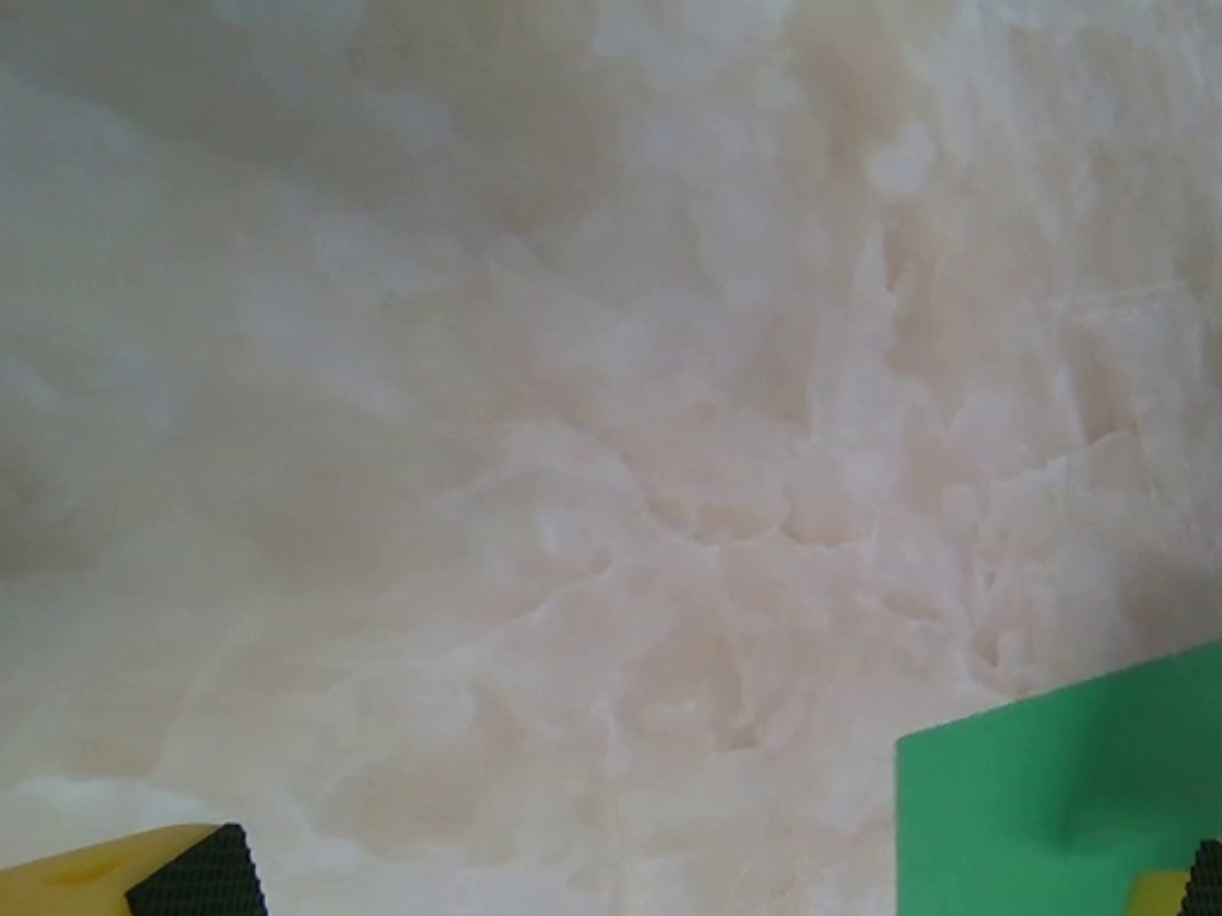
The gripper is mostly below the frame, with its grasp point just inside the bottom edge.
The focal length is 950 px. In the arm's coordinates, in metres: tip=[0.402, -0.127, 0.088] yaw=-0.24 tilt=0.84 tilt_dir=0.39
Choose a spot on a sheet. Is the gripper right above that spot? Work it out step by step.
Sheet: at (1042, 890)
Where the gripper would land: (407, 750)
Gap right in the image ≈ 0.186 m
Gap up in the image ≈ -0.068 m
Image right, in the arm's axes = (cos(yaw), sin(yaw)) = (cos(-0.24), sin(-0.24)) = (0.971, -0.238)
Image up, in the arm's axes = (-sin(yaw), cos(yaw)) = (0.238, 0.971)
Move = gap right × image right + gap up × image up = 0.186 × (0.971, -0.238) + (-0.068) × (0.238, 0.971) = (0.164, -0.110) m
Goal = tip + move = (0.402, -0.127) + (0.164, -0.110) = (0.566, -0.237) m
Length of the move = √(0.164² + (-0.110)²) = 0.197 m
Lined up (within 0.02 m)? 0.197 ≥ 0.02, so no
